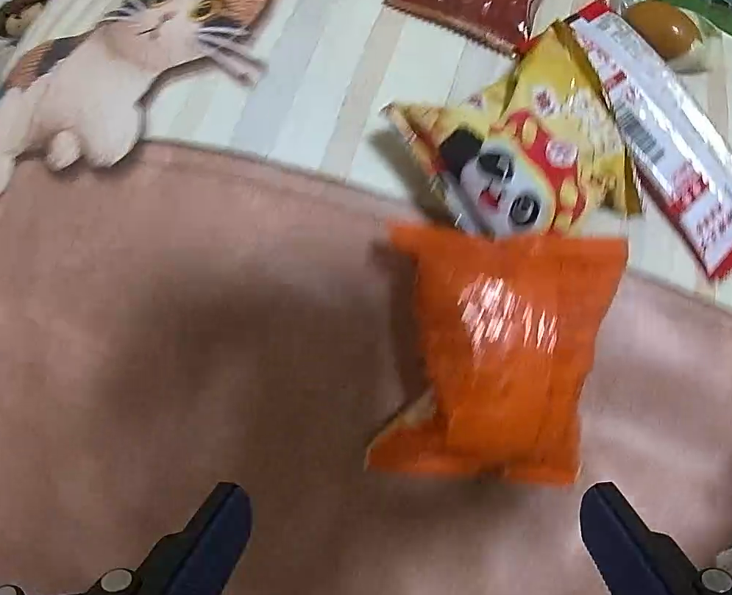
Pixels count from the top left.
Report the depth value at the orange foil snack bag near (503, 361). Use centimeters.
Approx. 12.0 cm.
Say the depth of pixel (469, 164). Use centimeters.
Approx. 14.4 cm.
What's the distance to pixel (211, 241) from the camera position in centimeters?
Approx. 16.2 cm.
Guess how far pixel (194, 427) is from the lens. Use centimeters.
Approx. 15.9 cm.
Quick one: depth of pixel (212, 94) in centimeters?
Approx. 16.5 cm.
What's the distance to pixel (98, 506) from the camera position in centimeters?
Approx. 15.8 cm.
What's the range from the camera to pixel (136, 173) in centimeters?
Approx. 17.2 cm.
